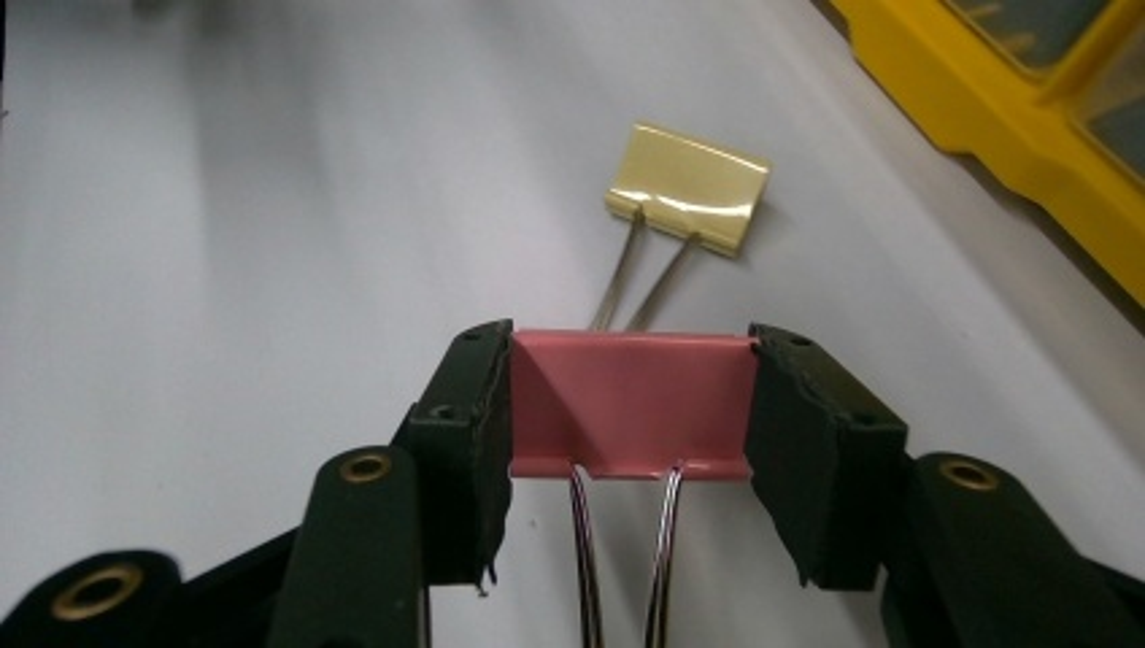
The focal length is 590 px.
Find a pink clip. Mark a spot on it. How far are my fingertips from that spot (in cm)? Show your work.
Where the fingertips would meet: at (617, 358), depth ≈ 11.2 cm
Pink clip: at (630, 398), depth ≈ 8.5 cm
Forward = object depth - fingertip depth = 8.5 - 11.2 = -2.7 cm
Right of the fingertips ≈ 0.0 cm
Down from the fingertips ≈ 0.4 cm
Straight-line distance = √(forward² + right² + down²) = √((-2.7)² + 0.0² + 0.4²) = 2.7 cm
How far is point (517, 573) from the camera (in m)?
0.139
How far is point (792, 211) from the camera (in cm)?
18.0
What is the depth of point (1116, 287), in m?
0.162
